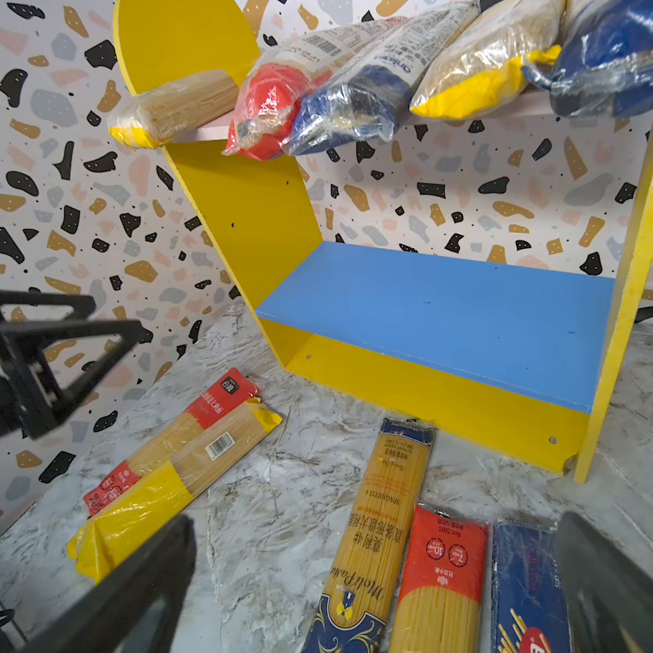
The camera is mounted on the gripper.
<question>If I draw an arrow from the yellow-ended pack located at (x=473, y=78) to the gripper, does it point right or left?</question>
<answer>left</answer>
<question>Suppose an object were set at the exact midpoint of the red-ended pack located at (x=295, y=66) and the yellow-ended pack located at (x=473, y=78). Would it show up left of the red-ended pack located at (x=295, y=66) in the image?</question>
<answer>no</answer>
